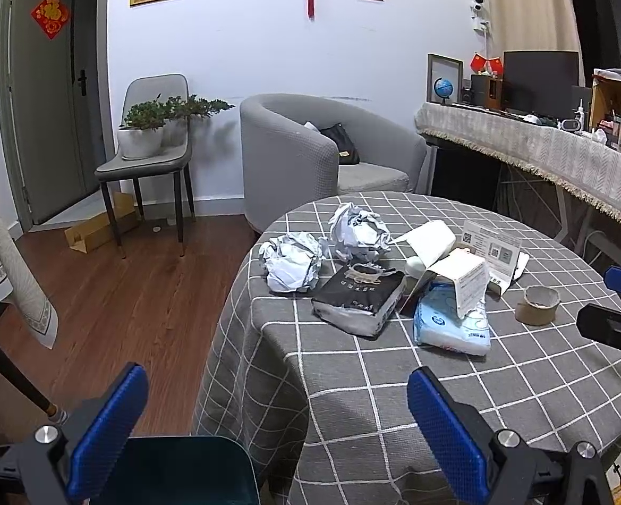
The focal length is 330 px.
[request] I wonder if the grey armchair at [320, 156] is further away from the camera than the grey checked cloth at [463, 376]. (yes/no)
[reply] yes
[request] Guess how far the black packet at [357, 298] is from the lens. (Unit: meters) A rough figure will do.
[reply] 0.24 m
[request] In terms of depth, which comes first from the camera: the blue tissue pack at [452, 321] or the spot at [48, 274]?
[reply] the blue tissue pack at [452, 321]
